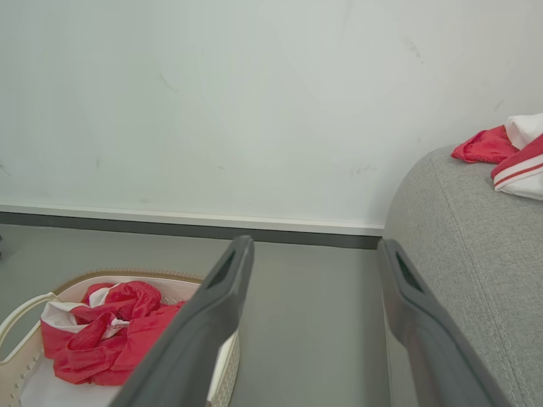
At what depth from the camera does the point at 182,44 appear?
56.1 centimetres

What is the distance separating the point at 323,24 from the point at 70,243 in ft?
2.505

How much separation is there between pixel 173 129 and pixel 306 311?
0.442 m

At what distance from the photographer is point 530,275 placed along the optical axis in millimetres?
207

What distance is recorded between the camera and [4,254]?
0.815m

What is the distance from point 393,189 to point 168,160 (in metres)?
0.474

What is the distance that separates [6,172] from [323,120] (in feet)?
2.498

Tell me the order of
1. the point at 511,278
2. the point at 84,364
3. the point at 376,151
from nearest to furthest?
1. the point at 511,278
2. the point at 84,364
3. the point at 376,151

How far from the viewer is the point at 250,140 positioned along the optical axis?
2.074ft

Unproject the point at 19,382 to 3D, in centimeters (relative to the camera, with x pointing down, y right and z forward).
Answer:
(23.8, -33.6, 43.0)

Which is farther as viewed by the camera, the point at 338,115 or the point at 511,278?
the point at 338,115

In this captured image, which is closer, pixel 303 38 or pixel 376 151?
pixel 303 38

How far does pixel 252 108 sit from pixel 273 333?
415 millimetres

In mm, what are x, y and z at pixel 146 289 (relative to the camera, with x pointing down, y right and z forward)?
(131, -187, 491)

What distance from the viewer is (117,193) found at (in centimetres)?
78.4

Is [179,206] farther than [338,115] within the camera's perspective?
Yes

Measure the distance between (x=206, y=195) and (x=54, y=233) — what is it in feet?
1.438

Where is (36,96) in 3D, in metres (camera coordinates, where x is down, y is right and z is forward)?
(-0.209, -0.459, 0.680)

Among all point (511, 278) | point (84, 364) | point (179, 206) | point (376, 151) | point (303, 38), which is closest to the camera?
point (511, 278)

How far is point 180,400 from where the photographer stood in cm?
6.1

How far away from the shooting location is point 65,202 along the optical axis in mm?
834

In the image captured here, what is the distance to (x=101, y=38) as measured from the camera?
1.918 ft

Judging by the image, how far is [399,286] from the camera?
0.257 feet
